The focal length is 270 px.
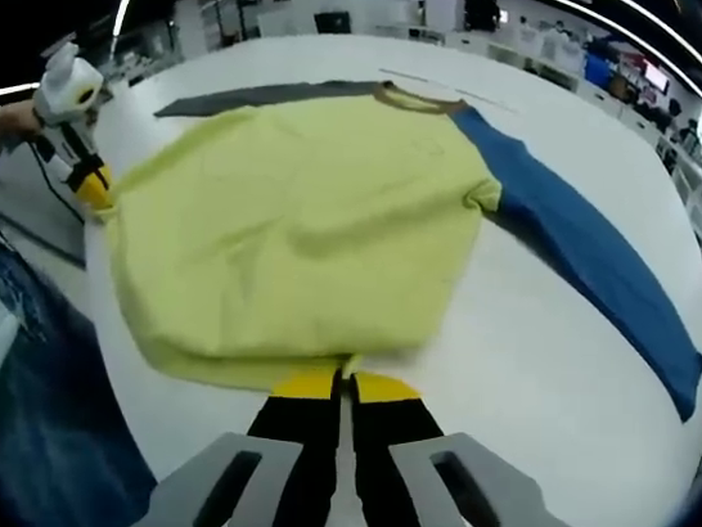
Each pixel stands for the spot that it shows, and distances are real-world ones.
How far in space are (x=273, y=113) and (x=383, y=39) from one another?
3.011 ft

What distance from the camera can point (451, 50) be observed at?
2.289ft

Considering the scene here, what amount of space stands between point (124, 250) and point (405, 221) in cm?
22.5

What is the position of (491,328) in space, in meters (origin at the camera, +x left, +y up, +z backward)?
(-0.078, -0.037, -0.134)

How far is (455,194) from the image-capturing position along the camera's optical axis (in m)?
0.18

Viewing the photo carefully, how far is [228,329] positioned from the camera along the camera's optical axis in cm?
13.2

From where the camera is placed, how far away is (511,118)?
31.2 cm

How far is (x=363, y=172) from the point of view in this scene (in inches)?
8.44

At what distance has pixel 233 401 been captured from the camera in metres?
0.11

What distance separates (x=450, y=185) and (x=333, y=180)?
0.299ft

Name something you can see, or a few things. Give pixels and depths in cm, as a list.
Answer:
- brown collar (415, 98): 32.6 cm
- thin pale strip (460, 93): 36.8 cm

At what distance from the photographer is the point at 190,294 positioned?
147mm

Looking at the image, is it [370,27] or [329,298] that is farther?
[370,27]

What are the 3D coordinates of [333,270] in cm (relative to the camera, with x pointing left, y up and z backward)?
(1.0, -0.4, -15.7)

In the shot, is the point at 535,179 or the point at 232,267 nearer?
the point at 232,267

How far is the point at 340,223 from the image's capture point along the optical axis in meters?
0.18

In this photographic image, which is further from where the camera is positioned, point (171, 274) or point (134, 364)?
point (171, 274)

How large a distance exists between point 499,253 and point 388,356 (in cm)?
10.3
